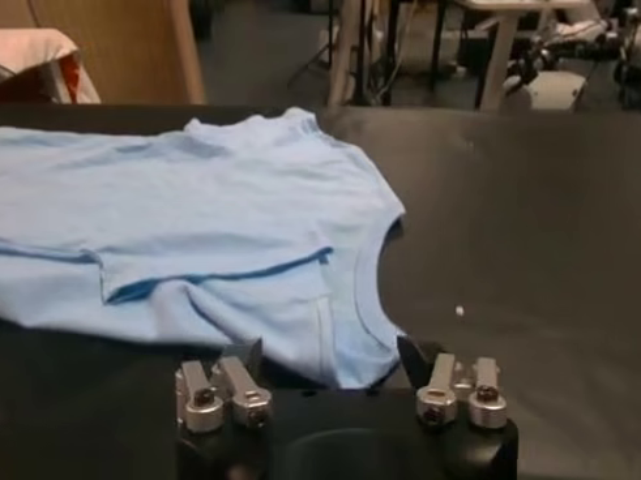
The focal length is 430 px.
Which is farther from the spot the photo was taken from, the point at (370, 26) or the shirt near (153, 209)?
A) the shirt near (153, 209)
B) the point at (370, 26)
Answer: B
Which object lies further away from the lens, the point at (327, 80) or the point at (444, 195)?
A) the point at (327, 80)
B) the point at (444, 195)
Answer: A
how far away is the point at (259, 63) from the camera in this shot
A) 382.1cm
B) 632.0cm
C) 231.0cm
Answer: A
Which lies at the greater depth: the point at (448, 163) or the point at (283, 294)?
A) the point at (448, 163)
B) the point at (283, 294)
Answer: A
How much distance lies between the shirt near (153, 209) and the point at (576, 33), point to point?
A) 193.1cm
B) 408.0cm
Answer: A
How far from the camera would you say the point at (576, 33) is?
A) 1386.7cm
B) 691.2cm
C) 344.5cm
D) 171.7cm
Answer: D
